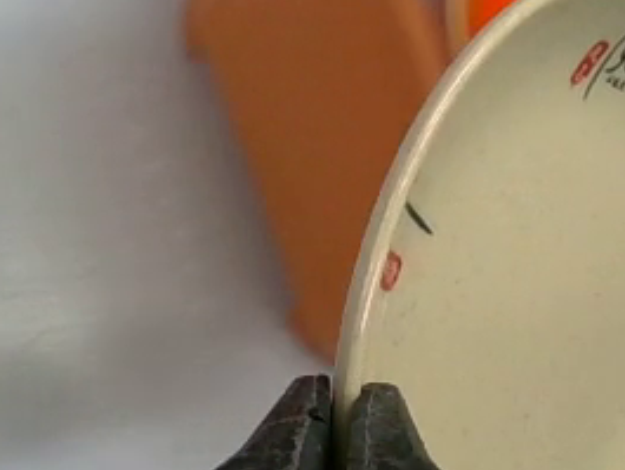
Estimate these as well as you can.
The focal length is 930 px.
Q1. Is the spot at (27, 364) farther from the camera than the spot at (541, 270), or is it the other way around?
A1. spot at (27, 364)

Q2. Determine whether the spot at (300, 72) is positioned at a distance of less than 20 in from the camera.
A2. yes

Q3. How long would a straight line from the spot at (541, 270) to the spot at (354, 152) be? (Unit: inches) Just the number.
A3. 6.2

Q4. what is the distance from camera to the spot at (354, 152) minus the distance to the spot at (581, 72)
(Unit: inches) Just the number.
A4. 6.1

Q5. Need the farther of the spot at (251, 119) and the spot at (579, 468) from the camera.
A5. spot at (251, 119)

Q6. What is the direct line distance between the spot at (300, 72) and the spot at (581, 72)? (Unit: inches) Just the number.
A6. 7.2

